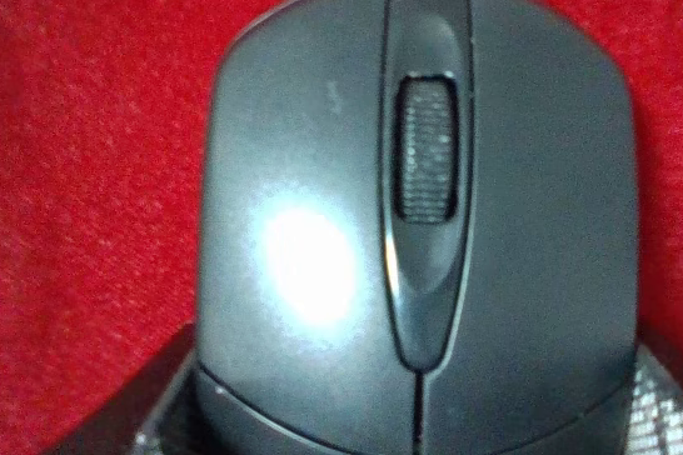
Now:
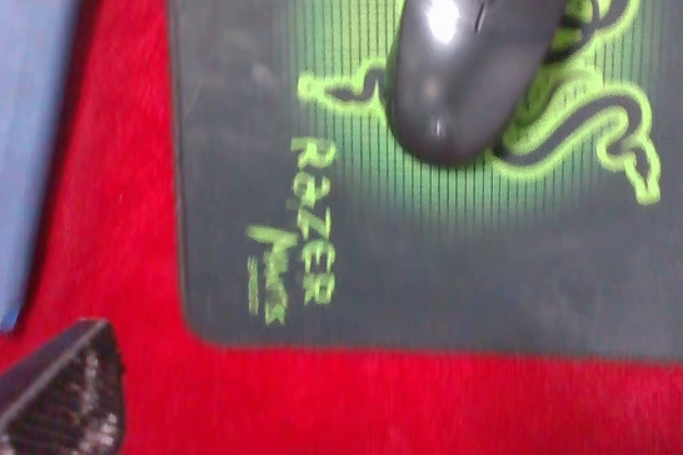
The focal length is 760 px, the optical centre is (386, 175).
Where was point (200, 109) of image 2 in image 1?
out of view
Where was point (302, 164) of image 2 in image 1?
out of view
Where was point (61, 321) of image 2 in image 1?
on the gripper
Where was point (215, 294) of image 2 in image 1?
out of view
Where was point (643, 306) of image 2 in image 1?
out of view
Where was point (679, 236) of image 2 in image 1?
out of view
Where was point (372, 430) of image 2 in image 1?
out of view
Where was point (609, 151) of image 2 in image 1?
out of view
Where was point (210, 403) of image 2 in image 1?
out of view
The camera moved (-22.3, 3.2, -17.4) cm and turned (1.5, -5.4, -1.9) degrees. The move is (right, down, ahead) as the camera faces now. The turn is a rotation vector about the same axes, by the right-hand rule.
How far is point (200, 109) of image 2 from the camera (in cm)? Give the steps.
Same point in image 1: out of view, so can't triangulate
Depth ≈ 32.0 cm
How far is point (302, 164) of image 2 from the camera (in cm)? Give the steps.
Same point in image 1: out of view, so can't triangulate
Depth ≈ 32.2 cm
